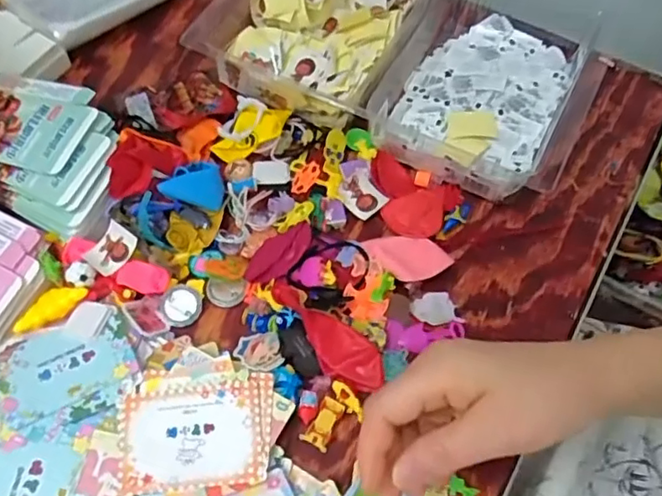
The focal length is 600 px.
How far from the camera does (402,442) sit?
12.85 inches

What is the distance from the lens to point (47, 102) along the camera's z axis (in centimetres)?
47.3

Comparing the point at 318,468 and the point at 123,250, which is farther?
the point at 123,250

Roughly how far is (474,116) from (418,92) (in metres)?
0.057

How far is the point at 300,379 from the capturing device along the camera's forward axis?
0.417 meters

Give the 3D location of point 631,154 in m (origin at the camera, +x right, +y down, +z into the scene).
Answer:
(0.259, -0.081, 0.521)

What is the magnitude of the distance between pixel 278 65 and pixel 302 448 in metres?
0.320

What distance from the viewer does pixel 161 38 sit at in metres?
0.578

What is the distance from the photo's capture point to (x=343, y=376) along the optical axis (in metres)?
0.419

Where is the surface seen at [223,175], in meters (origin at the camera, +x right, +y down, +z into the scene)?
(-0.088, -0.059, 0.491)

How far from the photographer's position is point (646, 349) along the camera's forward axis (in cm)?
31.7

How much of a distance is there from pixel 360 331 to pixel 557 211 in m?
0.196

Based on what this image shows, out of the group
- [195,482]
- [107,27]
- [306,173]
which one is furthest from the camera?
[107,27]

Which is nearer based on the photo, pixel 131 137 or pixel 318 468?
pixel 318 468

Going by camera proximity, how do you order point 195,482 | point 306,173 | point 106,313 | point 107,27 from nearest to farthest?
point 195,482, point 106,313, point 306,173, point 107,27

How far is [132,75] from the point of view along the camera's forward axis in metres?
0.563

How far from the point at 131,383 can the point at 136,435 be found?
0.035 metres

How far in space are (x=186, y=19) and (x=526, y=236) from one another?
15.23 inches

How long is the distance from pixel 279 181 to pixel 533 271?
0.213m

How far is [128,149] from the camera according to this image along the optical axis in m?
0.449

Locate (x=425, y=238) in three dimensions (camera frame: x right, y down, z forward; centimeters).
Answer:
(7.3, -0.8, 46.7)

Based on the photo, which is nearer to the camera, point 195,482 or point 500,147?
point 195,482

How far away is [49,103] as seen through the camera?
1.550 ft
